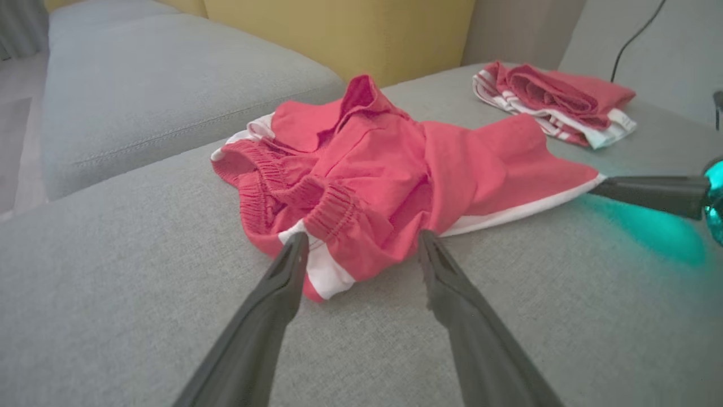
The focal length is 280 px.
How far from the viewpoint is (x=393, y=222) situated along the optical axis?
7.02 inches

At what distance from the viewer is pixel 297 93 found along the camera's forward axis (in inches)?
20.81

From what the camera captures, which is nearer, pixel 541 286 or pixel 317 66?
pixel 541 286

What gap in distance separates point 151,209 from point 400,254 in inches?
8.43

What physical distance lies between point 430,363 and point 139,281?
0.188 metres

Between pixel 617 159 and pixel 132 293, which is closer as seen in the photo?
pixel 132 293

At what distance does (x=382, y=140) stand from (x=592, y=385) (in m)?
0.200

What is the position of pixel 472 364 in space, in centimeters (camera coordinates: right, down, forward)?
(2.6, 3.5, 6.4)

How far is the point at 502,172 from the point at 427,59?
53.4 centimetres

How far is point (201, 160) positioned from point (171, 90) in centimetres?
28.3

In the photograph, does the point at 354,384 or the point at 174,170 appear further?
the point at 174,170

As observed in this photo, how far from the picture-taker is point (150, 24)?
879 mm

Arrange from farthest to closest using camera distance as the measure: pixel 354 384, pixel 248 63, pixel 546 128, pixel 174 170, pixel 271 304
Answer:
pixel 248 63 → pixel 546 128 → pixel 174 170 → pixel 354 384 → pixel 271 304

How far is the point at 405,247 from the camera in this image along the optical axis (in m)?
0.160

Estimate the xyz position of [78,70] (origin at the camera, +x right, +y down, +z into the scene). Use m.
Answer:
(-0.620, -0.319, 0.568)

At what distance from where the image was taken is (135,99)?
0.443 m

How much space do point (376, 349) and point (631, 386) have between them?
14.6 centimetres

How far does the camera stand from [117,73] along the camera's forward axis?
519mm

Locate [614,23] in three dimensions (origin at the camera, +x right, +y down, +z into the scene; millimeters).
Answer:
(652, -496, 667)

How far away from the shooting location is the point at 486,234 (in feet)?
0.671

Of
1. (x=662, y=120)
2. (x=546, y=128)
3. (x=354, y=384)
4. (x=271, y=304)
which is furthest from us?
(x=662, y=120)

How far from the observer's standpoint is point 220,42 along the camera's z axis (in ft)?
2.190

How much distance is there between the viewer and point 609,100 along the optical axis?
325mm
